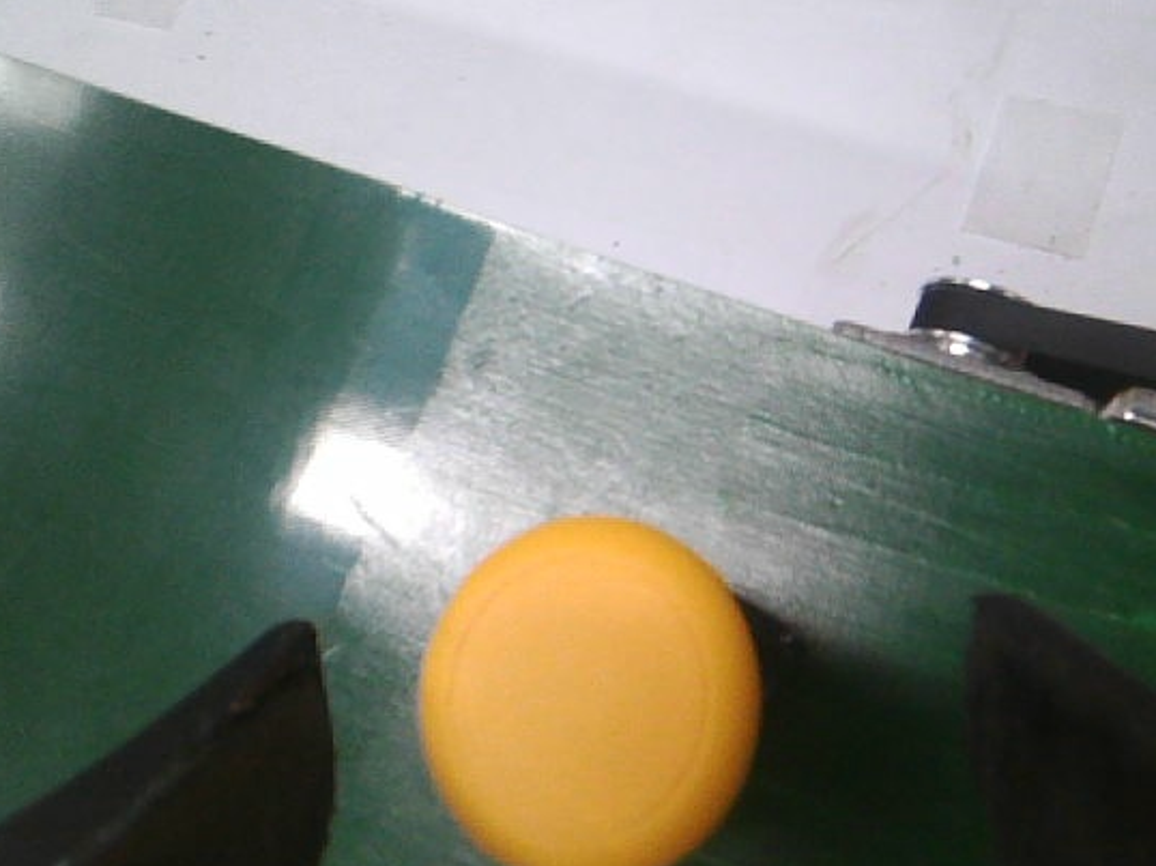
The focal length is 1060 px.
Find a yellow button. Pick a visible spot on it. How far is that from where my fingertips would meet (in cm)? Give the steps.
Where the fingertips would meet: pixel (662, 693), depth ≈ 11.7 cm
Yellow button: pixel (591, 690), depth ≈ 12.3 cm
Ahead = object depth − fingertip depth = 12.3 − 11.7 = 0.6 cm
Right of the fingertips ≈ -0.8 cm
Down from the fingertips ≈ 0.1 cm
Distance = √(ahead² + right² + down²) = √(0.6² + (-0.8)² + 0.1²) = 1.0 cm
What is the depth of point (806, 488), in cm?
19.2
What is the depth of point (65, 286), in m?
0.23
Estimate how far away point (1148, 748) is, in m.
0.08
